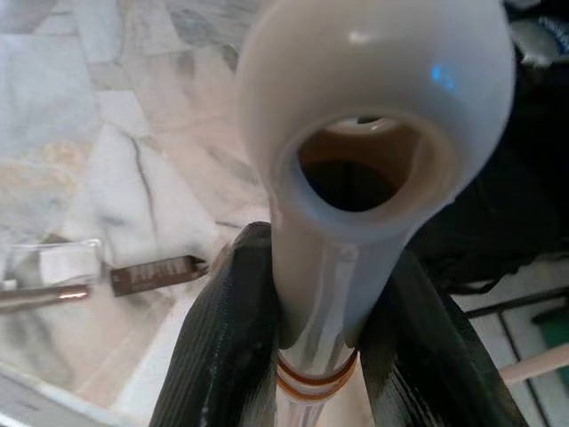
When you look at this photo, can you tell me which of the two, the spot at (x=172, y=286) or the spot at (x=146, y=158), is positioned farther away from the camera that took it?
[a] the spot at (x=146, y=158)
[b] the spot at (x=172, y=286)
=> a
What's the depth of the spot at (x=367, y=294) in this frame?
[a] 313mm
[b] 687mm
[c] 65mm
[d] 142mm
=> c
Please report the distance between the lens and the spot at (x=121, y=170).
[a] 882mm
[b] 623mm
=> a
How far is the spot at (x=367, y=294) away from the spot at (x=121, y=170)?
[a] 1520mm
[b] 926mm
=> b
How far away does the spot at (x=485, y=272) sit from the point where this was shot?
[a] 2685mm
[b] 563mm
[c] 1596mm
[d] 948mm
=> d
Find the depth of the spot at (x=374, y=277).
[a] 6mm
[b] 13mm
[c] 29mm
[d] 62mm
=> d
I need to know if the spot at (x=171, y=215) is closer than 1000mm to the camera.
[a] No
[b] Yes
=> b
What is the true 3D distance from the spot at (x=485, y=272) to the spot at (x=146, y=158)?
[a] 1547mm
[b] 929mm
[c] 558mm
=> b
